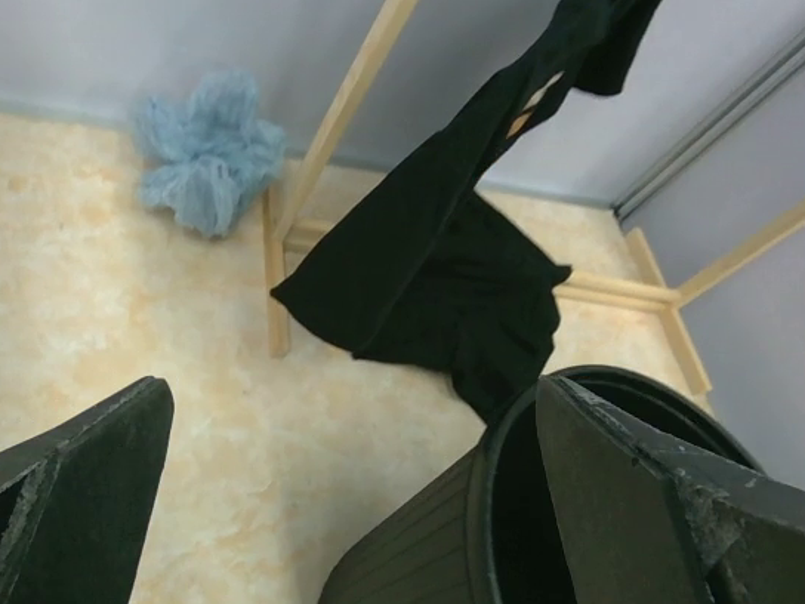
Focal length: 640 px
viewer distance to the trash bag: 0.609 m.
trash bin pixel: (x=410, y=585)
